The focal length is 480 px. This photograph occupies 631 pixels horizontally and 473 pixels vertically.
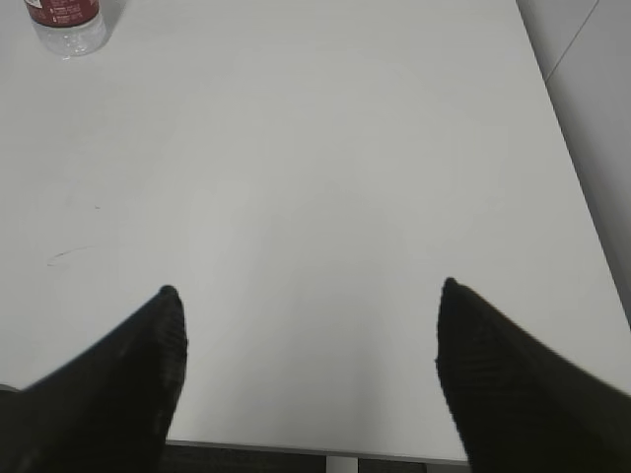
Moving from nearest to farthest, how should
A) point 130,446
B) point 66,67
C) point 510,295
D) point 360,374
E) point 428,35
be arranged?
point 130,446
point 360,374
point 510,295
point 66,67
point 428,35

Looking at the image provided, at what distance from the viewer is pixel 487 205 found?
1.502 feet

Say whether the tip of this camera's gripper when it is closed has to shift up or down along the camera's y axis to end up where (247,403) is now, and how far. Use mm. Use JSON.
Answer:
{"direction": "down", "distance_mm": 101}

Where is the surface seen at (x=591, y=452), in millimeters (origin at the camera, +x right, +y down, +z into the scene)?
(34, 29, 60)

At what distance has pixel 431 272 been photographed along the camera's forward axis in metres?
0.41

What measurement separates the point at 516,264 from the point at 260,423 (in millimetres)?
253

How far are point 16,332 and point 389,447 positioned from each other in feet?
0.88

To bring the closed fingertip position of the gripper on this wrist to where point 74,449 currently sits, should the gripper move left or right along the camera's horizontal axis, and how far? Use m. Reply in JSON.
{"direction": "left", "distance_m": 0.032}

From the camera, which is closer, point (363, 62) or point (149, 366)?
point (149, 366)

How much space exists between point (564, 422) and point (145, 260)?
1.164ft

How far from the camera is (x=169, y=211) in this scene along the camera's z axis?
0.41 metres

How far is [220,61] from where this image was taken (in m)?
0.51

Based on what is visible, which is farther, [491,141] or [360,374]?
[491,141]

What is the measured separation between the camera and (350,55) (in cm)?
54.9

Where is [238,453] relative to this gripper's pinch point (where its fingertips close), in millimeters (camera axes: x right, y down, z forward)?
(-52, 132, 205)

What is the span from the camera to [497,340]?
91 mm

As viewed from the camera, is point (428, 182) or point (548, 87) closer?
point (428, 182)

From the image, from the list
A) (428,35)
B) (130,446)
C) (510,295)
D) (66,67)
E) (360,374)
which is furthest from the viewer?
(428,35)

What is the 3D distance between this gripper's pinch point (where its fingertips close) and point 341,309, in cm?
26.2

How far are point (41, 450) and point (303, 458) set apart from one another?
1.026 feet

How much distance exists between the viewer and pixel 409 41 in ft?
1.90

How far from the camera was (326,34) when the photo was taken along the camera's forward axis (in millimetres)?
562

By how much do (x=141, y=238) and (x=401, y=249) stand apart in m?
0.22

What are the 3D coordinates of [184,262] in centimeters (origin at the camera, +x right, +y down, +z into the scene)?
(-10.5, 3.5, 38.3)

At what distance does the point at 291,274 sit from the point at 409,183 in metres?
0.15

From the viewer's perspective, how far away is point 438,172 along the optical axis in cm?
47.2

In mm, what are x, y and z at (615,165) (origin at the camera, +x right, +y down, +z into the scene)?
(293, -53, 481)
